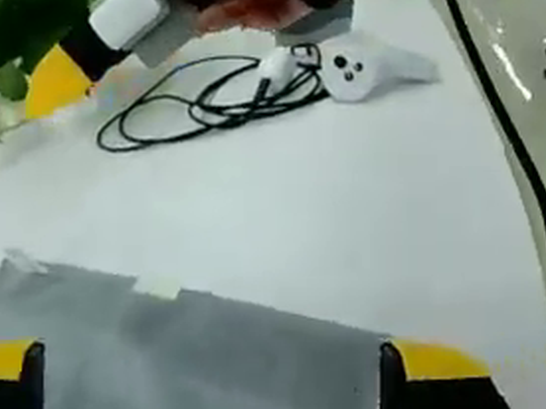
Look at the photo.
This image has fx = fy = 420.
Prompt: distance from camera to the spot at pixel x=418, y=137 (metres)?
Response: 0.385 m

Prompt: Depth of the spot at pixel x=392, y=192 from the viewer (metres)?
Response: 0.334 m

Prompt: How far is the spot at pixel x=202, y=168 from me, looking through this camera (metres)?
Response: 0.411 m

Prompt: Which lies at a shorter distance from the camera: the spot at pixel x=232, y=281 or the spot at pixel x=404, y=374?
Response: The spot at pixel x=404, y=374

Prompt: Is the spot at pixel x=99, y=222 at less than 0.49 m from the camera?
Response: Yes

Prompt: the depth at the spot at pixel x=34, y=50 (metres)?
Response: 0.442 m

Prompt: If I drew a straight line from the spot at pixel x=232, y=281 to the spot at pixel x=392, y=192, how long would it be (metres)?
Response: 0.146 m

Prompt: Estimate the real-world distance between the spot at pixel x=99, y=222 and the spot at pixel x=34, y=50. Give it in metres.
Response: 0.260 m

